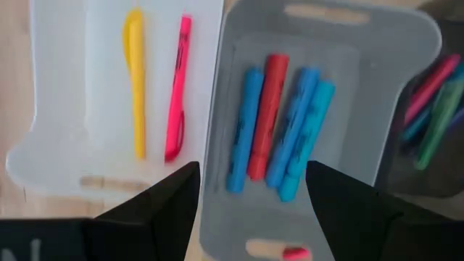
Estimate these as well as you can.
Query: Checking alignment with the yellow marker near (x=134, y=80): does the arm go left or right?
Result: Should be left.
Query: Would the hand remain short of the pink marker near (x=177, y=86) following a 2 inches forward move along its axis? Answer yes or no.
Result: Yes
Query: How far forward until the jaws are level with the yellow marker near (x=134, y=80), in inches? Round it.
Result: That'd be 5 inches.
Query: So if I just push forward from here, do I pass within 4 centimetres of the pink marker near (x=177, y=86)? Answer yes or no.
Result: No
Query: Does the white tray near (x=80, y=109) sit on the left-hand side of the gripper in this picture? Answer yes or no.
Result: Yes
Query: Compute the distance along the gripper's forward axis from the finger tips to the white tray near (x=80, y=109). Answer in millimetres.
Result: Approximately 124 millimetres.
